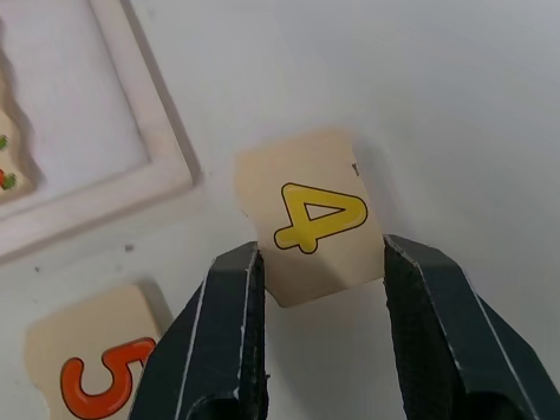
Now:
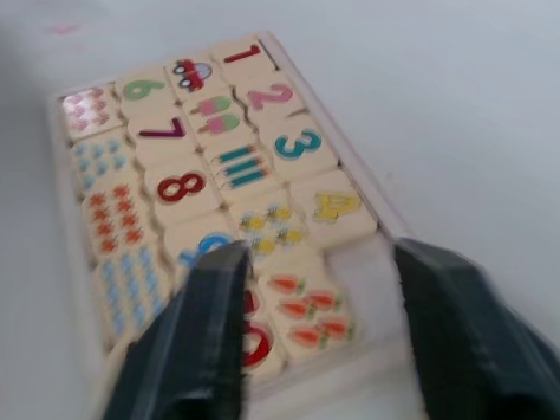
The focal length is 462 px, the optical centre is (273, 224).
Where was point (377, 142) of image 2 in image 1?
out of view
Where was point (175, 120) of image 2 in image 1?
out of view
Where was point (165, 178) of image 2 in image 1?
out of view
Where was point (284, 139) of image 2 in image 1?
out of view
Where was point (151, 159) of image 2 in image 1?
out of view
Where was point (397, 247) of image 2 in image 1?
on the gripper
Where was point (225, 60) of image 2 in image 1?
out of view
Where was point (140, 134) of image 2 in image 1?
out of view
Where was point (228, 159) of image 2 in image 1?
out of view
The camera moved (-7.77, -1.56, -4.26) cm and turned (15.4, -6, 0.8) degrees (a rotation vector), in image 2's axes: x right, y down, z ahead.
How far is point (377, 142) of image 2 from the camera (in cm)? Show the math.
Match in image 1: out of view, so can't triangulate
Depth by eye: about 21.1 cm
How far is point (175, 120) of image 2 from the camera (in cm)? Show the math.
Match in image 1: out of view, so can't triangulate
Depth by eye: about 22.5 cm
